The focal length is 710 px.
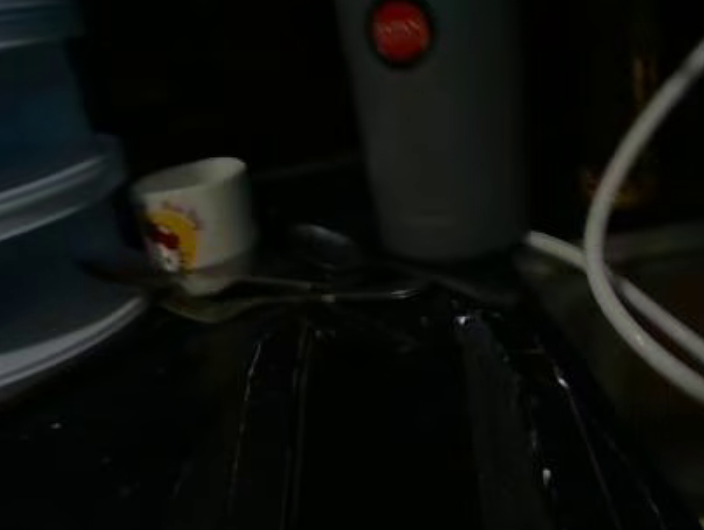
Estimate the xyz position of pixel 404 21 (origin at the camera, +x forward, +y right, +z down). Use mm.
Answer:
(418, 31, -144)

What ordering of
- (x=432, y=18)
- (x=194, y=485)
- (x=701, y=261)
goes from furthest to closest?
(x=701, y=261) → (x=432, y=18) → (x=194, y=485)

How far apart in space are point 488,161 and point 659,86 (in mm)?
145

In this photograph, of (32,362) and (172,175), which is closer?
(32,362)

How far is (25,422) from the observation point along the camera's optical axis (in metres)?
0.387

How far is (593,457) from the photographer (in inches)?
2.79

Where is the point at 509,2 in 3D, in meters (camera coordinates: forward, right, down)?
(0.426, 0.095, -0.159)

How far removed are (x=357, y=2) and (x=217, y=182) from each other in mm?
148

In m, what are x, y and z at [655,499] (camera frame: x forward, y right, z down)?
(0.067, 0.028, 0.022)

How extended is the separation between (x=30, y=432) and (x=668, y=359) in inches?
13.09

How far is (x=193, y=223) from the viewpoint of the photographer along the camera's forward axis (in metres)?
0.475

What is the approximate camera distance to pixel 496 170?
1.510 feet

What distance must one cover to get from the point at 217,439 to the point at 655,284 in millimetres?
480

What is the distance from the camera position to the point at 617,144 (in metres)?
0.514

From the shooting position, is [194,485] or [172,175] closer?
[194,485]

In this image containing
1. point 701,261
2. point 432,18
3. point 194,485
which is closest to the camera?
point 194,485

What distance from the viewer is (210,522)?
0.215ft

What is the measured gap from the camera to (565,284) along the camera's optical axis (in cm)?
48.7

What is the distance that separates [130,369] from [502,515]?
0.377 metres

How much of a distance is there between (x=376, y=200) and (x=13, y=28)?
249mm

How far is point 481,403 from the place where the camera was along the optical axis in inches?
3.50

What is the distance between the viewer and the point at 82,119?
1.729 feet
